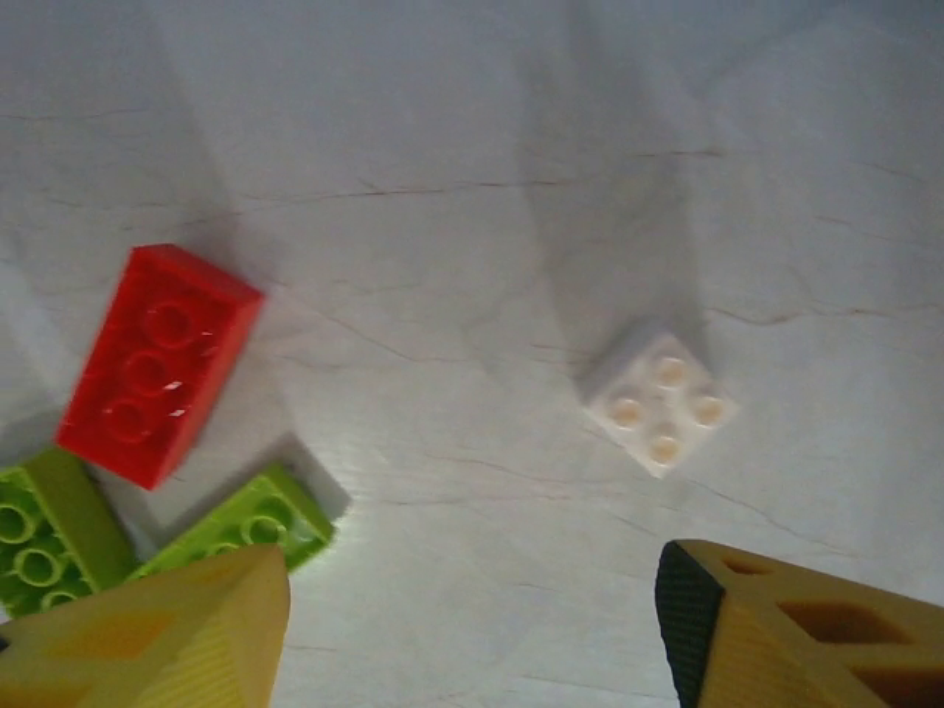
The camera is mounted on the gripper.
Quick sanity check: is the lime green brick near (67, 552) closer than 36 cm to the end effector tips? Yes
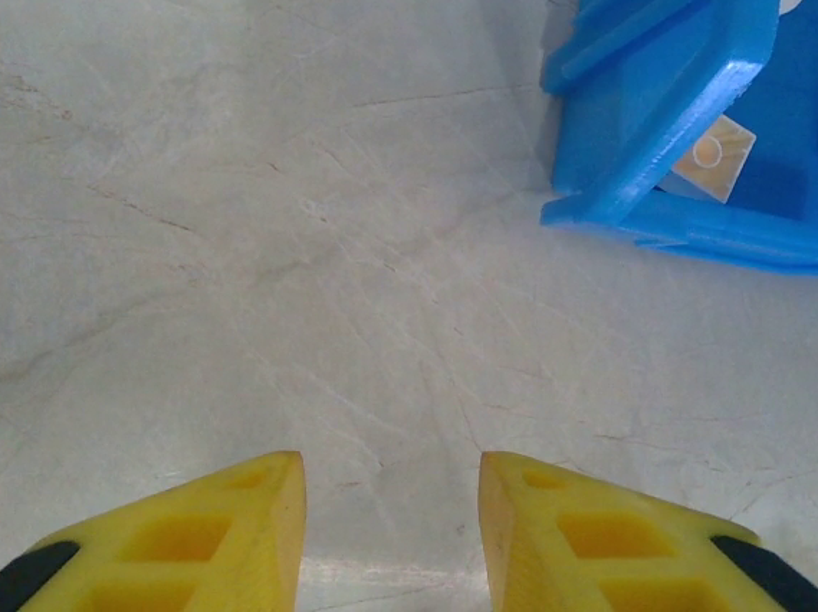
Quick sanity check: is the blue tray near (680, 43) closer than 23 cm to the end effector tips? Yes
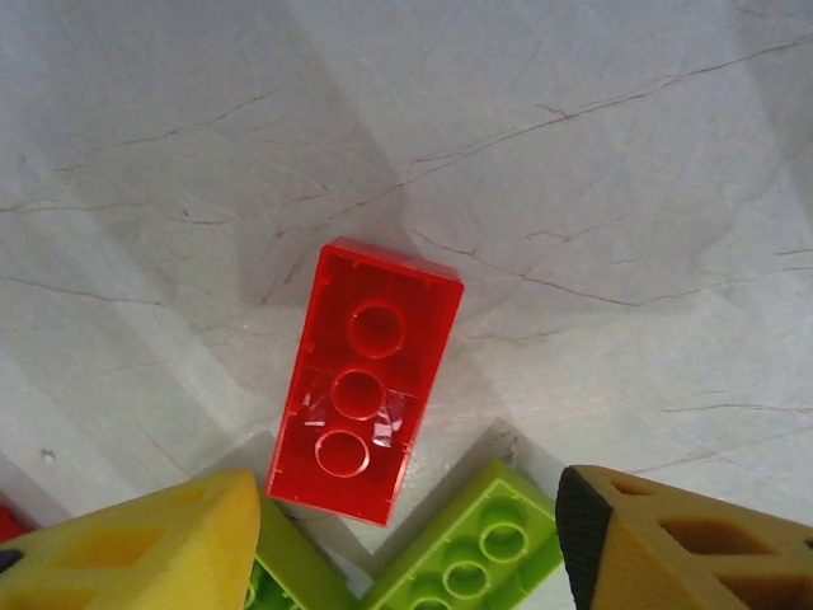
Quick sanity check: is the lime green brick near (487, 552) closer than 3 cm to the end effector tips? No
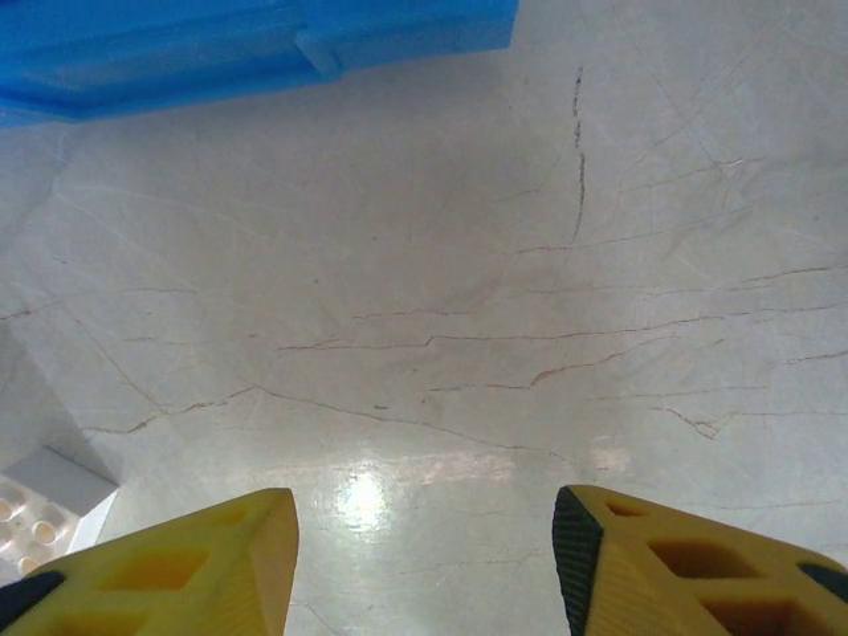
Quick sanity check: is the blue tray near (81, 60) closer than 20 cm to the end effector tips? Yes
